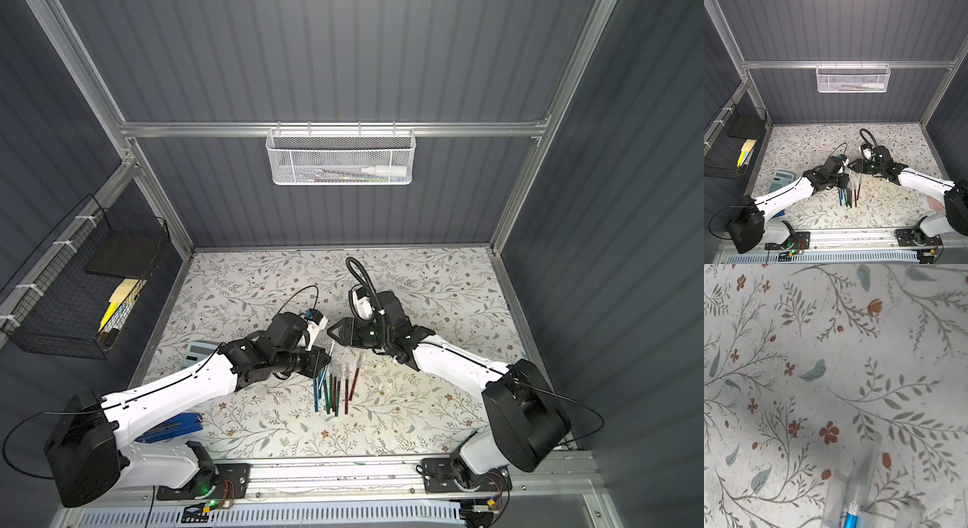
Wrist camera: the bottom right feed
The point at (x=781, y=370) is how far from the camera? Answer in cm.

30.3

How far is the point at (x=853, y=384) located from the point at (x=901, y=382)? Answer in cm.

3.6

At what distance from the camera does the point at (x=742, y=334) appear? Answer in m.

0.345

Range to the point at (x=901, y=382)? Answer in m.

0.240

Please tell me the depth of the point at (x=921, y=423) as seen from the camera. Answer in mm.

230

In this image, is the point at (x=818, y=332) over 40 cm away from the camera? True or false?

False.

